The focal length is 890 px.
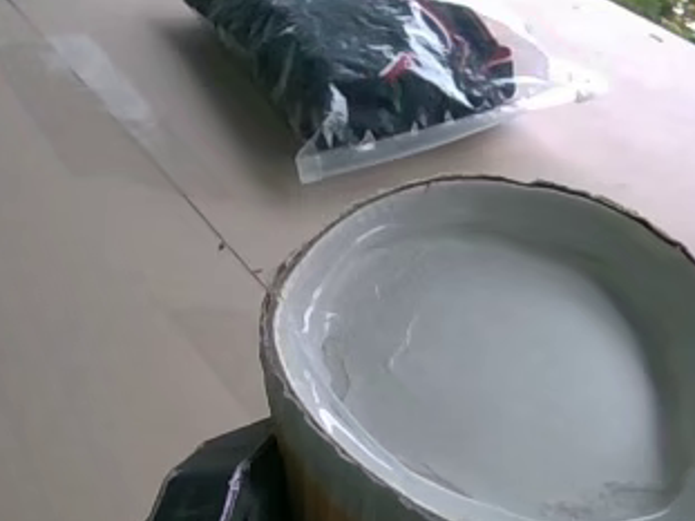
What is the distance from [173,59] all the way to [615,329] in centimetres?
42.7

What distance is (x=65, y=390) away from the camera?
29.0cm

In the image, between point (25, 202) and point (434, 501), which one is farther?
point (25, 202)

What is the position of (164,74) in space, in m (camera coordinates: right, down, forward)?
(-0.094, -0.095, 0.472)

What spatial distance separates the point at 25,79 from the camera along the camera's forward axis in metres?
0.457

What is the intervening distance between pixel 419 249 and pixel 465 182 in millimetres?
10

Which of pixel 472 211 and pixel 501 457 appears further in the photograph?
pixel 472 211

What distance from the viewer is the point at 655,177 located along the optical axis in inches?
16.59

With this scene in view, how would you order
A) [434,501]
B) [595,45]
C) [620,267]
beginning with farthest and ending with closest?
[595,45] > [620,267] > [434,501]

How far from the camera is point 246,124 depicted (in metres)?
0.439

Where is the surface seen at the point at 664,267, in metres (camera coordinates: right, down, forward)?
(0.035, 0.001, 0.095)

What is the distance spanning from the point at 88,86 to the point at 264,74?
0.319 ft

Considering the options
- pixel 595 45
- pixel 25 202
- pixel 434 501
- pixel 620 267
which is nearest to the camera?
pixel 434 501

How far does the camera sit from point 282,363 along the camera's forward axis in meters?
0.085

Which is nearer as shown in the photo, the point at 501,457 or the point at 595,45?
the point at 501,457

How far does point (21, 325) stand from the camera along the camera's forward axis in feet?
1.024

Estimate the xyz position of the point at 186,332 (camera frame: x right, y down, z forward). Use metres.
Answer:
(-0.057, 0.026, 0.315)

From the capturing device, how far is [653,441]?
0.083 metres

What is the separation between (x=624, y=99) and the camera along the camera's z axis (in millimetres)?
484

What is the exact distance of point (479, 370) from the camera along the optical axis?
0.290ft

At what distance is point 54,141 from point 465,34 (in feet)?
0.646

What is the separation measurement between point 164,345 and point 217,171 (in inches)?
4.65

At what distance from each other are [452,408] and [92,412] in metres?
0.221
